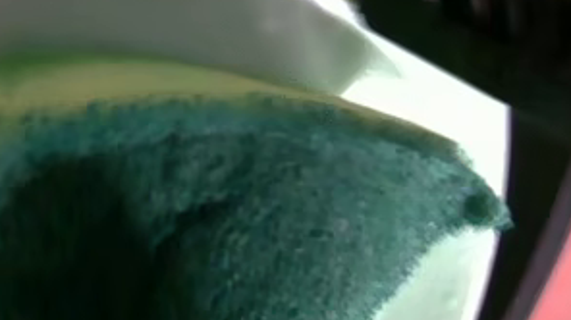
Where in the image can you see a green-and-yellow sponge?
(211, 245)

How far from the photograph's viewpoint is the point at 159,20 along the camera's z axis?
9.7 centimetres

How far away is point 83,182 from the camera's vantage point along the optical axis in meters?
0.09

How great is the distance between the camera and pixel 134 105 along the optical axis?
0.291 ft

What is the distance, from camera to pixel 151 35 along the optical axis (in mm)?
97

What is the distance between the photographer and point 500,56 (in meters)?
0.08
